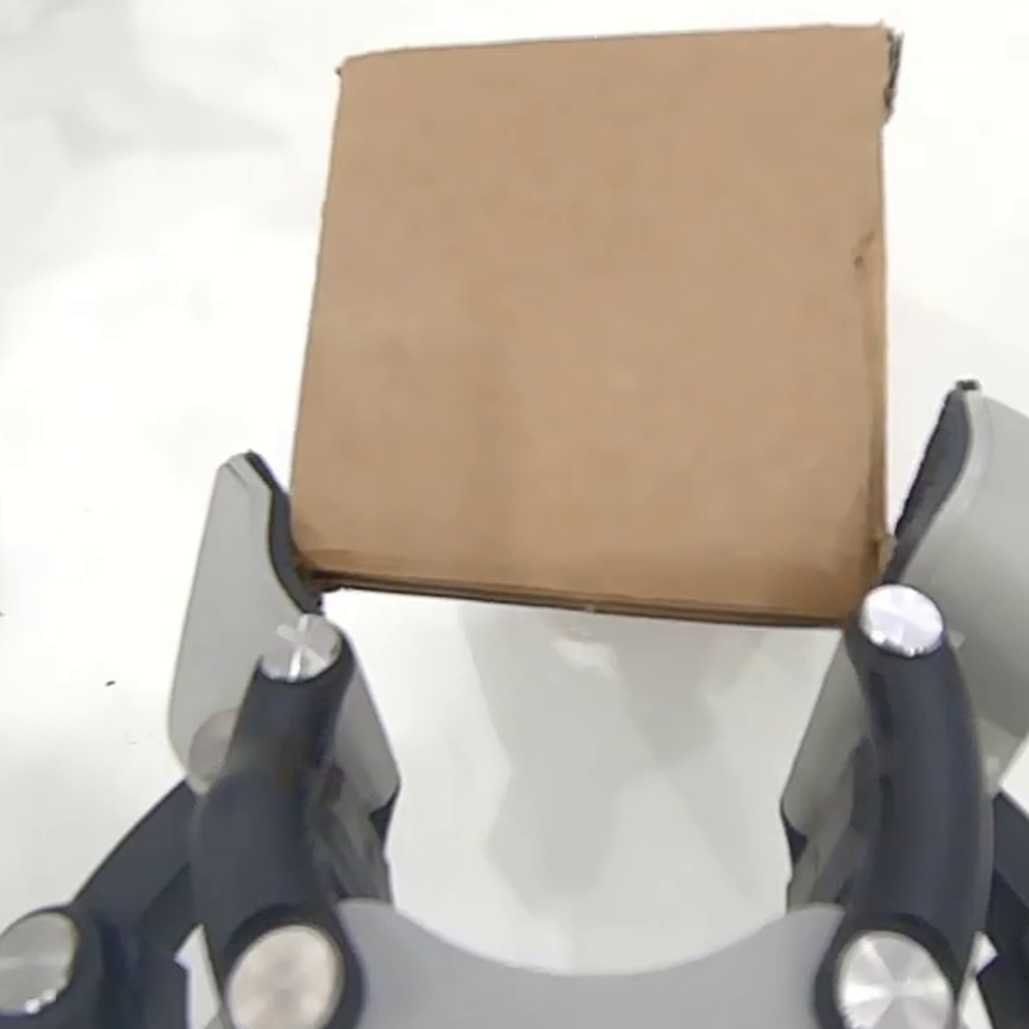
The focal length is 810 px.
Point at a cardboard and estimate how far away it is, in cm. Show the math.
Position in the image: (595, 346)
Edges: (314, 310), (883, 326)
Size in the image = √((883 - 314)² + (326 - 310)²) = 569 px
Actual size ≈ 7.4 cm
Depth = focal length · actual size / size in the image = 810 · 7.4 / 569 = 10.5 cm
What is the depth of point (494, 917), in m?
0.18
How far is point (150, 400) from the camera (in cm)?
22.7
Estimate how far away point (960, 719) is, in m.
0.07
